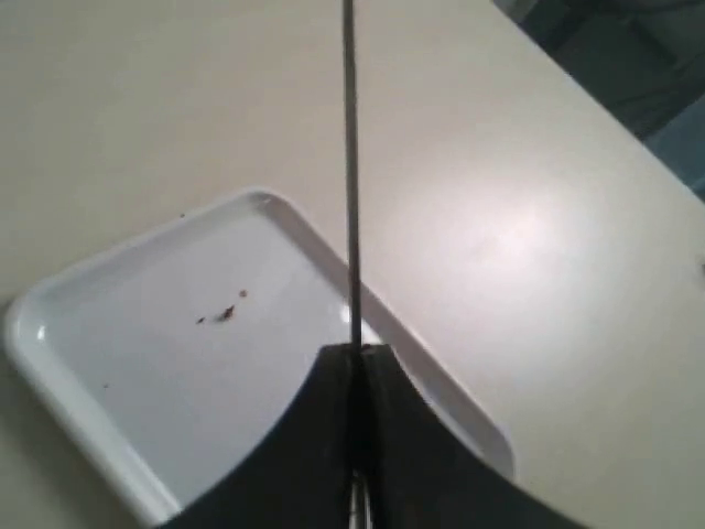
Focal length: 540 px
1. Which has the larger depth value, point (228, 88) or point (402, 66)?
Farther: point (402, 66)
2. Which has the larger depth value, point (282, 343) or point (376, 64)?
Farther: point (376, 64)
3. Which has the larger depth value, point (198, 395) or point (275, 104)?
Farther: point (275, 104)
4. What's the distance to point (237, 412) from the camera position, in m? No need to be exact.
Maybe 0.29 meters.
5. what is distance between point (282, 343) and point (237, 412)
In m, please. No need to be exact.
That's roughly 0.05 meters.
